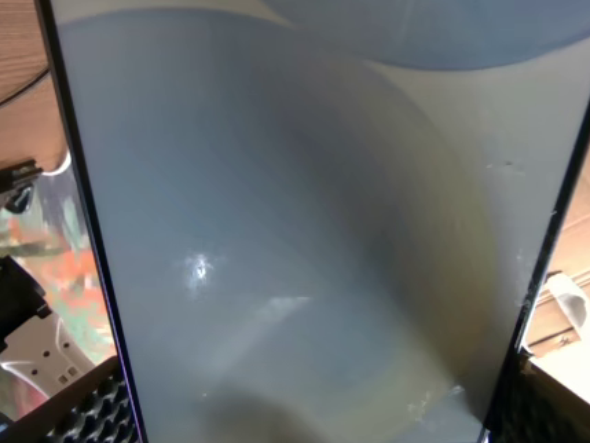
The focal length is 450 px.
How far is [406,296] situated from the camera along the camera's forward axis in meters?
0.078

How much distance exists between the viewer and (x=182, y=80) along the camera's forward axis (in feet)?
0.206

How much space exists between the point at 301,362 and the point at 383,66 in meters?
0.054

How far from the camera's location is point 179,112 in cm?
6.5

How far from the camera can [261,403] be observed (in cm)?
8.9

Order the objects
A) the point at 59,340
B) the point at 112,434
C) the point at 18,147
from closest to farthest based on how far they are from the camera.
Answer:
1. the point at 112,434
2. the point at 59,340
3. the point at 18,147

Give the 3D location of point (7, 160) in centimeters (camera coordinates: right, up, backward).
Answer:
(-33.2, 7.1, -51.2)

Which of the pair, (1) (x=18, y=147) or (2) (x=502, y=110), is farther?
(1) (x=18, y=147)

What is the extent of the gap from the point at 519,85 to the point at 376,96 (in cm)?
2.0

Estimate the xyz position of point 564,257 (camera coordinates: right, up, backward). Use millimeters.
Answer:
(529, -72, -872)

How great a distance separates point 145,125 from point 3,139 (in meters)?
0.489

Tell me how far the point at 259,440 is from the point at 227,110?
6.9 cm

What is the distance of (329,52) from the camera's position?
0.061m

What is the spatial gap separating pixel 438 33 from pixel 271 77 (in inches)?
0.92

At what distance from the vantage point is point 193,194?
70 millimetres

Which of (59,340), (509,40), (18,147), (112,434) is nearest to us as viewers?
(509,40)

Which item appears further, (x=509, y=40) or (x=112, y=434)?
(x=112, y=434)

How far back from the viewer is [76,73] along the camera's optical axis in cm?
6.2

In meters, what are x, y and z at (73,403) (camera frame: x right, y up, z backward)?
(-0.034, -0.028, -0.069)

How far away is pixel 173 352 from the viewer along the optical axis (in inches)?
3.29

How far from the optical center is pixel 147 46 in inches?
2.39

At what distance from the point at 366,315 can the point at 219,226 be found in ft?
0.101

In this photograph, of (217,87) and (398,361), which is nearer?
(217,87)
